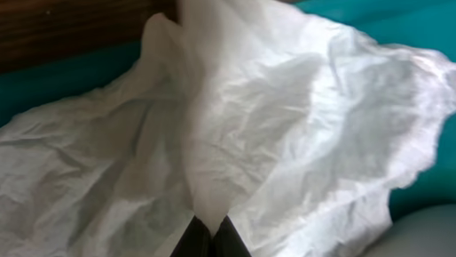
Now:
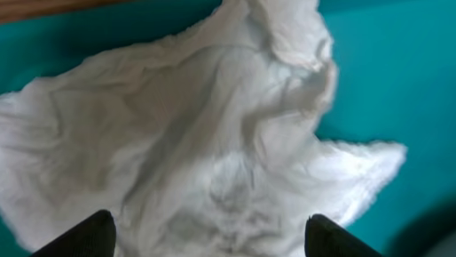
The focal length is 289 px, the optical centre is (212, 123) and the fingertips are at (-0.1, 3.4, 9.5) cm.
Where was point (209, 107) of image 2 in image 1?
[138, 155]
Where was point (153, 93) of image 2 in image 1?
[84, 144]
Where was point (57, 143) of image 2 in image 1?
out of view
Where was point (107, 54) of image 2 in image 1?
[36, 111]
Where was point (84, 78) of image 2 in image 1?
[14, 135]
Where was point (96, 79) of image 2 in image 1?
[26, 134]
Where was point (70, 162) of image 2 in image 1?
[10, 215]
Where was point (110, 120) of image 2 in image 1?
[46, 171]
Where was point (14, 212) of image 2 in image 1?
out of view
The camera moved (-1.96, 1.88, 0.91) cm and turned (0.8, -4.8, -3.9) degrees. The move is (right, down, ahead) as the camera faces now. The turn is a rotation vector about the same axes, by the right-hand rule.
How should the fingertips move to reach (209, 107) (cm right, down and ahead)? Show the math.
Match in image 1: (138, 155)
Lens distortion: small
With the camera's turn undone = (138, 155) rotated by (-0.8, 4.8, 3.9) degrees = (161, 154)
Disparity in x = 161 - 209 = -48 px
Pixels from centre = 161 - 212 = -51 px
Depth = (focal length × move right - pixels from centre × move ahead) / disparity = (289 × (-1.96) - (-51) × 0.91) / (-48) = (-566.44 - (-46.41)) / (-48) = -520.03 / (-48) = 10.8 cm
Right of the camera = (x - centre x) × depth / focal length = (209 - 212) × 10.8 / 289 = -0.1 cm
Down from the camera = (y - centre y) × depth / focal length = (107 - 123) × 10.8 / 289 = -0.6 cm
From the fingertips = (right, down, depth) - fingertips = (-0.1, -0.6, 10.8) - (-0.1, 3.4, 9.5) = (0.0, -4.0, 1.3) cm
Would the fingertips close on that exact spot? no
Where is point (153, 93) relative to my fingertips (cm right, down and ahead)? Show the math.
Match in image 1: (84, 144)
Lens distortion: small
With the camera's turn undone = (84, 144) rotated by (-0.8, 4.8, 3.9) degrees = (111, 140)
Disparity in y = 140 - 93 = 47 px
Pixels from centre = 140 - 123 = 17 px
Depth = (focal length × move down - pixels from centre × move ahead) / disparity = (289 × 1.88 - 17 × 0.91) / 47 = (543.32 - 15.47) / 47 = 527.85 / 47 = 11.2 cm
Right of the camera = (x - centre x) × depth / focal length = (153 - 212) × 11.2 / 289 = -2.3 cm
Down from the camera = (y - centre y) × depth / focal length = (93 - 123) × 11.2 / 289 = -1.2 cm
From the fingertips = (right, down, depth) - fingertips = (-2.3, -1.2, 11.2) - (-0.1, 3.4, 9.5) = (-2.2, -4.6, 1.7) cm
Would the fingertips close on that exact spot? no
